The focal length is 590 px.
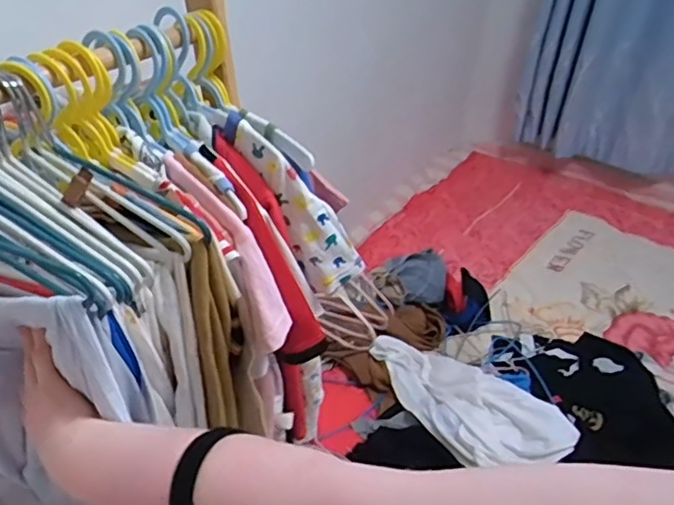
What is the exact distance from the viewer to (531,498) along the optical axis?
28.2 centimetres

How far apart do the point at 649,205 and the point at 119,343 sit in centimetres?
195.9

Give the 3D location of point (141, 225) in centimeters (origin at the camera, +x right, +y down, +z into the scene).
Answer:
(-15.9, -2.2, 47.2)

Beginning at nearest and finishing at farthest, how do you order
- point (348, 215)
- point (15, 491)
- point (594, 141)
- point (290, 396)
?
1. point (15, 491)
2. point (290, 396)
3. point (348, 215)
4. point (594, 141)

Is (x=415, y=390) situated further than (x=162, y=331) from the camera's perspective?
Yes

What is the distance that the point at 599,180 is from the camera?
214.2 cm

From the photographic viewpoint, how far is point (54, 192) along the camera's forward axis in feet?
1.504

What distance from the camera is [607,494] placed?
27.3 centimetres

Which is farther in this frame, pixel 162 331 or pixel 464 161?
pixel 464 161

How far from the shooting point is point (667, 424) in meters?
1.222

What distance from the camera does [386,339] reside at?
141.8cm

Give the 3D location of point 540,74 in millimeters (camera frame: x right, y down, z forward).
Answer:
(662, -581, 1979)

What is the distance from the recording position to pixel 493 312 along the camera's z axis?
1632 mm

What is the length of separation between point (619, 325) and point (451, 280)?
0.461m

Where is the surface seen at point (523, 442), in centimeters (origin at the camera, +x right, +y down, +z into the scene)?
(34.6, 35.5, 112.8)

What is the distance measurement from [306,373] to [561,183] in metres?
1.639

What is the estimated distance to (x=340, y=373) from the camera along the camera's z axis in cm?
141.2

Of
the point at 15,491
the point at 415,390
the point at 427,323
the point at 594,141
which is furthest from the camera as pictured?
the point at 594,141

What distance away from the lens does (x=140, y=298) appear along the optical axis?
0.477 meters

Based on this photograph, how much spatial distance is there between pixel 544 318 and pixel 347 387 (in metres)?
0.604

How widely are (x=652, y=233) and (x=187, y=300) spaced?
1.793 m

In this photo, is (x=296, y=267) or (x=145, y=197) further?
(x=296, y=267)

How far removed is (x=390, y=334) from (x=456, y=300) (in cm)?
23.2
